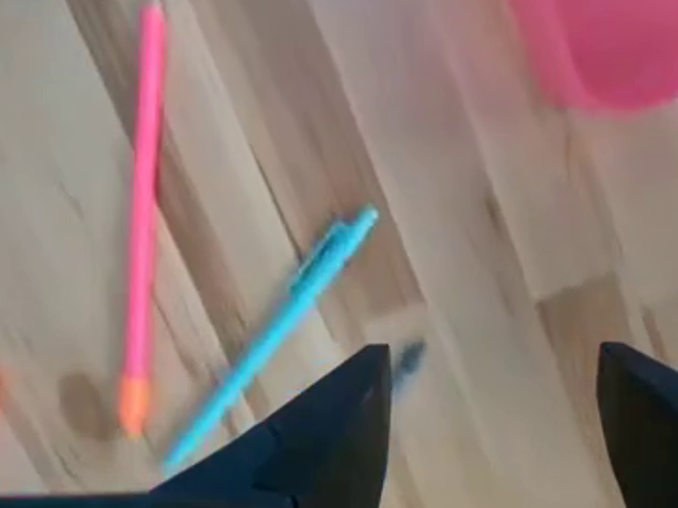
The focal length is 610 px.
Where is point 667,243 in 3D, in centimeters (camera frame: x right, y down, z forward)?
(14.6, -0.5, 24.9)

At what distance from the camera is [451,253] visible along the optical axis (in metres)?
0.258

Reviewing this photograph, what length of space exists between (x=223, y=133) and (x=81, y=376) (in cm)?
12.1

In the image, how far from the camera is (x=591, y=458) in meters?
0.264

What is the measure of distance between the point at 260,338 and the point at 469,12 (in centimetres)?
16.3

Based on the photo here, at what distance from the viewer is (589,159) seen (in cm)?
24.8

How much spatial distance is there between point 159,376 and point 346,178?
117 millimetres

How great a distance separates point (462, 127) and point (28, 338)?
203 millimetres

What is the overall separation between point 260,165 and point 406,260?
2.86 inches

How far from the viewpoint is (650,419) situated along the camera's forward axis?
0.078m

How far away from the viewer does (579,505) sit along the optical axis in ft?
0.876

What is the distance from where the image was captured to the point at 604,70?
243 mm

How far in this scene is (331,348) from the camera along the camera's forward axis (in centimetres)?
26.8

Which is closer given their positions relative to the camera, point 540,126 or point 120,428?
point 540,126

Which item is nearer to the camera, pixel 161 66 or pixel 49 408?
pixel 161 66

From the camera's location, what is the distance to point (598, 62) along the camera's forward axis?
243 millimetres

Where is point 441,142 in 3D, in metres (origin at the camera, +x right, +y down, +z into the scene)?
(0.044, -0.047, 0.253)

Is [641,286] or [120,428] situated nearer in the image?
[641,286]

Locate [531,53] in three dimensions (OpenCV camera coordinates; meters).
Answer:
(0.081, -0.085, 0.245)

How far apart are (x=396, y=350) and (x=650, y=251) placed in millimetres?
121

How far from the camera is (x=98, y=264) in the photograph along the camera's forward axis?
27.2 cm
